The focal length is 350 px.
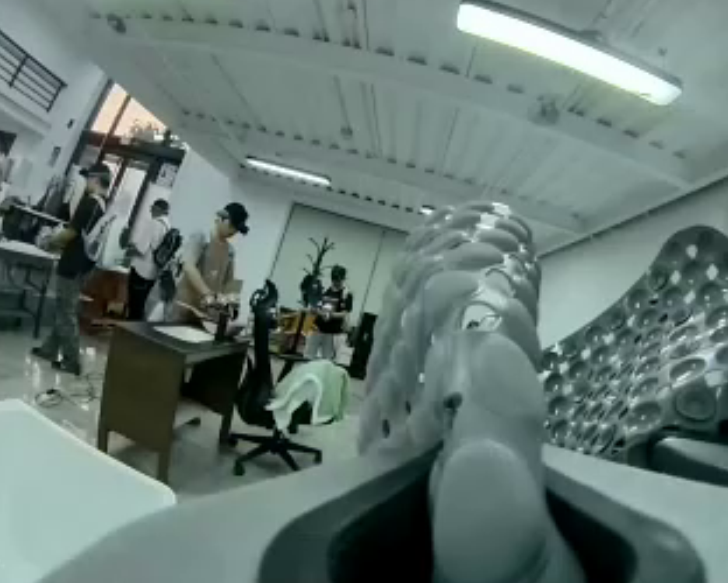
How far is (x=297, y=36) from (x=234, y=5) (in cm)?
50.1

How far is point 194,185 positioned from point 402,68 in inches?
161.36

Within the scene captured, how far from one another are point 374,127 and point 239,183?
8.433 feet

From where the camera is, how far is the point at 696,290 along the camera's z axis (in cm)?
15.7

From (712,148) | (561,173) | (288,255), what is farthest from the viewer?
(288,255)

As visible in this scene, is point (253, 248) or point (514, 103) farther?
point (253, 248)

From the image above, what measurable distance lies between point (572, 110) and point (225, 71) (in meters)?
3.030

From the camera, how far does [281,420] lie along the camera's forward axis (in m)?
2.046

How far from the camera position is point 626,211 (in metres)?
2.812

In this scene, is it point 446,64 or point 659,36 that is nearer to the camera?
point 659,36

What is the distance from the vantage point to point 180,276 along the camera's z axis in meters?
2.422

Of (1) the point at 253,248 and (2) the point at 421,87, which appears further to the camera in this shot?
(1) the point at 253,248

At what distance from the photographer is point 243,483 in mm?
1963

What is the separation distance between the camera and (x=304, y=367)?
203.8 cm

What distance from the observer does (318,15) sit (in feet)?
6.460

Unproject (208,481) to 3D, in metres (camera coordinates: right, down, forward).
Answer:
(-0.906, 1.047, 1.890)

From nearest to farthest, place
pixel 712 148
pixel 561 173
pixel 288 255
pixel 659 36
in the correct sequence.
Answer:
1. pixel 659 36
2. pixel 712 148
3. pixel 561 173
4. pixel 288 255

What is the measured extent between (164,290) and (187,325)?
0.368m

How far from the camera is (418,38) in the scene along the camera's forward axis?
6.231 feet

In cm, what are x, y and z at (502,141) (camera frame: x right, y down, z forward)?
(115.5, -132.5, 272.1)

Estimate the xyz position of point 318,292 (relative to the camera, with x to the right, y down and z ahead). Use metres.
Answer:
(-0.447, 0.012, 3.549)

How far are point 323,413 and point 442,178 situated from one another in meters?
2.996

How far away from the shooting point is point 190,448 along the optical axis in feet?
7.198
